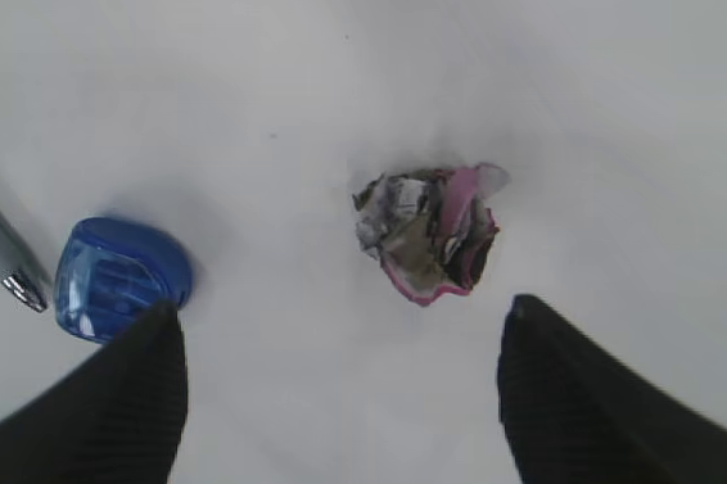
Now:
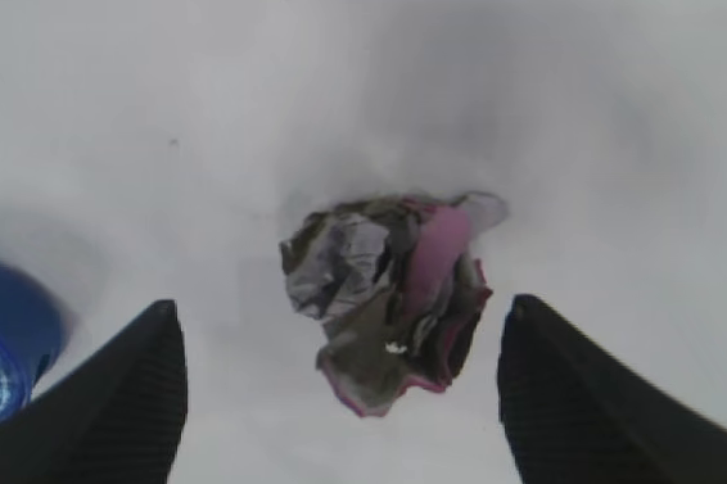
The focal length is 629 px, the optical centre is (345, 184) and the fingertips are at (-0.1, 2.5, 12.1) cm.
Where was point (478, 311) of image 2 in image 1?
[489, 238]
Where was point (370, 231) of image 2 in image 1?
[412, 185]
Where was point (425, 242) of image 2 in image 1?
[450, 190]
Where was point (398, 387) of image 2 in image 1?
[435, 285]
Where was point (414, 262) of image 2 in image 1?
[443, 207]
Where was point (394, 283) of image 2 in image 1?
[430, 211]
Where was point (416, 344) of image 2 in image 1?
[447, 256]
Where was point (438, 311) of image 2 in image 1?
[461, 235]
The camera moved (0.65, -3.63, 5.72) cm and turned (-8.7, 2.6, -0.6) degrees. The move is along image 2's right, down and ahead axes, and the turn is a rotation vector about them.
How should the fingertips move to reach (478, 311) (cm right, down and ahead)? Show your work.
Same point in image 1: (489, 238)
Lens distortion: small
With the camera's turn undone = (489, 238) rotated by (8.7, -2.6, 0.6) degrees = (459, 144)
Shift in y = 144 - 311 = -167 px
Pixels from centre = 144 - 184 = -40 px
Depth = (focal length * move down - pixels from centre * move ahead) / shift = (629 * (-3.63) - (-40) * 5.72) / (-167) = (-2283.27 - (-228.8)) / (-167) = -2054.47 / (-167) = 12.3 cm
Right of the camera = (x - centre x) * depth / focal length = (478 - 345) * 12.3 / 629 = 2.6 cm
Down from the camera = (y - centre y) * depth / focal length = (311 - 184) * 12.3 / 629 = 2.5 cm
Offset = (right, down, depth) - fingertips = (2.6, 2.5, 12.3) - (-0.1, 2.5, 12.1) = (2.7, 0.0, 0.2) cm
Would closing now pinch that exact spot? maybe
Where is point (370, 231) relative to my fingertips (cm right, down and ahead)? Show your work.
Same point in image 1: (412, 185)
Lens distortion: small
With the camera's turn undone = (412, 185) rotated by (8.7, -2.6, 0.6) degrees = (384, 90)
Shift in y = 90 - 231 = -141 px
Pixels from centre = 90 - 184 = -94 px
Depth = (focal length * move down - pixels from centre * move ahead) / shift = (629 * (-3.63) - (-94) * 5.72) / (-141) = (-2283.27 - (-537.68)) / (-141) = -1745.59 / (-141) = 12.4 cm
Right of the camera = (x - centre x) * depth / focal length = (370 - 345) * 12.4 / 629 = 0.5 cm
Down from the camera = (y - centre y) * depth / focal length = (231 - 184) * 12.4 / 629 = 0.9 cm
Offset = (right, down, depth) - fingertips = (0.5, 0.9, 12.4) - (-0.1, 2.5, 12.1) = (0.6, -1.6, 0.3) cm
Would closing now pinch that exact spot? maybe
